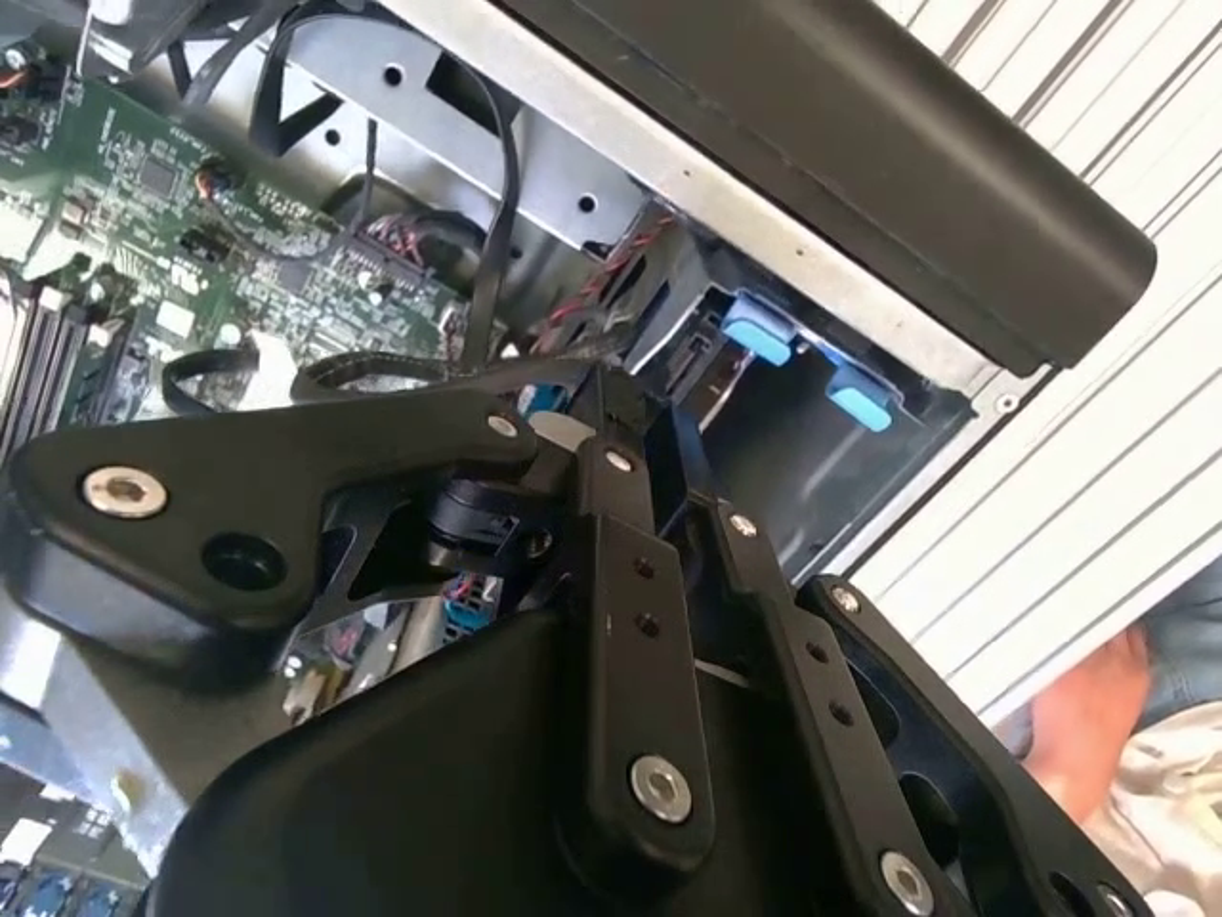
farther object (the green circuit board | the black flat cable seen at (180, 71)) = the green circuit board
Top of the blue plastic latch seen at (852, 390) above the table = 6.2 in
